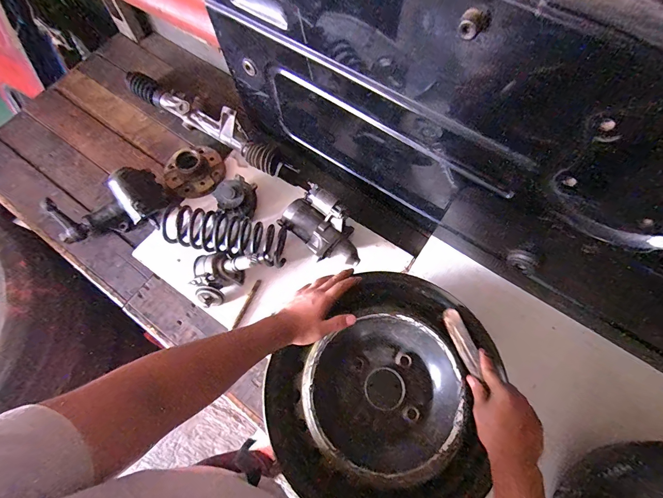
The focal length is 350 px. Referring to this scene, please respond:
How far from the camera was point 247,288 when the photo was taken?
748mm

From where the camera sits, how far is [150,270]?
77.8cm

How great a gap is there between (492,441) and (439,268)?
0.390 metres

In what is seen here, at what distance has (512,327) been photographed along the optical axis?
2.416ft

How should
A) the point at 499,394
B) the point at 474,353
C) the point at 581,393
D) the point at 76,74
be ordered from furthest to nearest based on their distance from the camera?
the point at 76,74 > the point at 581,393 > the point at 474,353 > the point at 499,394

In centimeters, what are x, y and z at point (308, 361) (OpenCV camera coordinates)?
(-3.7, 18.2, 56.0)

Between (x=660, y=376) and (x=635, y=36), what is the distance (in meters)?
0.627

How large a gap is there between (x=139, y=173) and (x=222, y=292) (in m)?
0.318

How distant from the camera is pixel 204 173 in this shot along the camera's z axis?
83.4cm

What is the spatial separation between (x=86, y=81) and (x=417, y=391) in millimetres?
1147

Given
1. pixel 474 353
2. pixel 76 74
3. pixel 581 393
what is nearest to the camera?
pixel 474 353

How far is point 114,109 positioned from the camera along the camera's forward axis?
3.252 feet

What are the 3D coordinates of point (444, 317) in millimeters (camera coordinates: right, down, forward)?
(194, 118, 595)

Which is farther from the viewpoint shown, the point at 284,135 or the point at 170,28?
the point at 170,28

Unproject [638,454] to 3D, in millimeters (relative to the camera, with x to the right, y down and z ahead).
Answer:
(461, 308, 520)

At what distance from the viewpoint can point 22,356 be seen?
0.730 metres

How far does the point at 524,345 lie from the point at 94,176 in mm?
1100

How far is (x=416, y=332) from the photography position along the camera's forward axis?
0.582 m

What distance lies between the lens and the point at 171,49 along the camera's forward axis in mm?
1017

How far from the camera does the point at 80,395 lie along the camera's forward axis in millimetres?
313

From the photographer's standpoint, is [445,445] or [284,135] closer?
[445,445]

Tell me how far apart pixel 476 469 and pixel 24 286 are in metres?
0.933

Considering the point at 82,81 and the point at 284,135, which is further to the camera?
the point at 82,81
